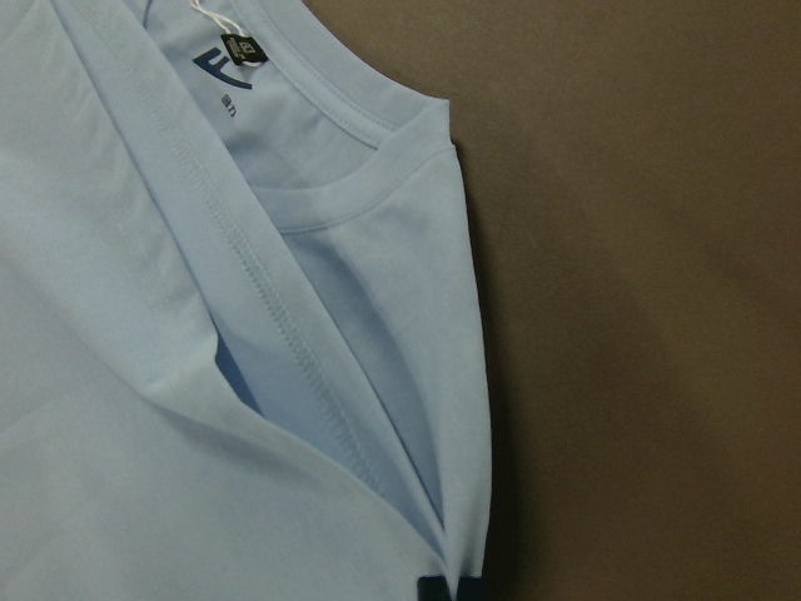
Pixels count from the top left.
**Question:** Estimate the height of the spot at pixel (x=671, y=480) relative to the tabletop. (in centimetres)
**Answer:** 0 cm

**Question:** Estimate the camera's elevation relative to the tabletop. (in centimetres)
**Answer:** 20 cm

